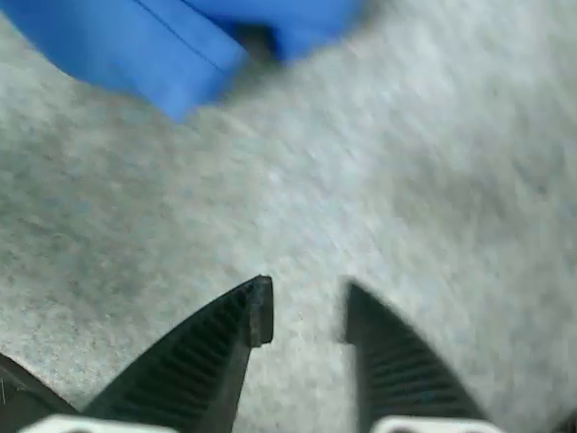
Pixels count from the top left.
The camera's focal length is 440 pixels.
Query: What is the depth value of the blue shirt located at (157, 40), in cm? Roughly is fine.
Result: Estimated at 17 centimeters.
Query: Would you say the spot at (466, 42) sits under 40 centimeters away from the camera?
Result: Yes.
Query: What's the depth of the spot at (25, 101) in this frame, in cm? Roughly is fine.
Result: Maybe 19 centimeters.
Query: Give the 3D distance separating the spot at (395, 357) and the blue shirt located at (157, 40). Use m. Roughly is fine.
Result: Looks like 0.14 meters.
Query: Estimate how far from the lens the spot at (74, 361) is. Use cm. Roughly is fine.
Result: The camera is 24 centimeters from the spot at (74, 361).
